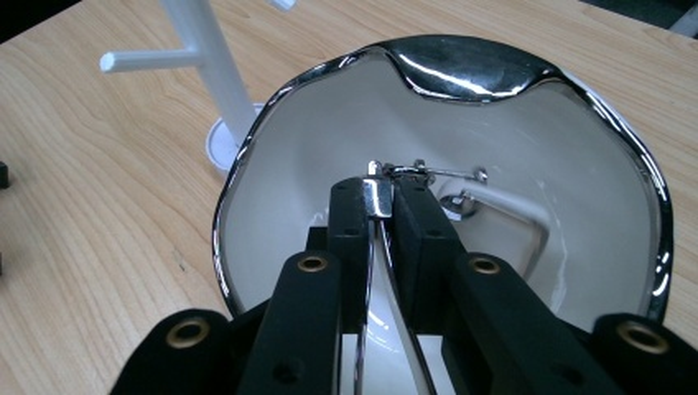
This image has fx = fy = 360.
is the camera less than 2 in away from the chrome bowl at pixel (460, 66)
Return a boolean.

False

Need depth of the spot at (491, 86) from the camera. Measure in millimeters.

95 mm.

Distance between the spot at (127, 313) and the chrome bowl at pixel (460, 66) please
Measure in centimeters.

20.7 cm.

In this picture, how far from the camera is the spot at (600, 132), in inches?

4.0 in.

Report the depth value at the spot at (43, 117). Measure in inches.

11.4 in.

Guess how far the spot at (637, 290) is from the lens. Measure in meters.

0.092 m.

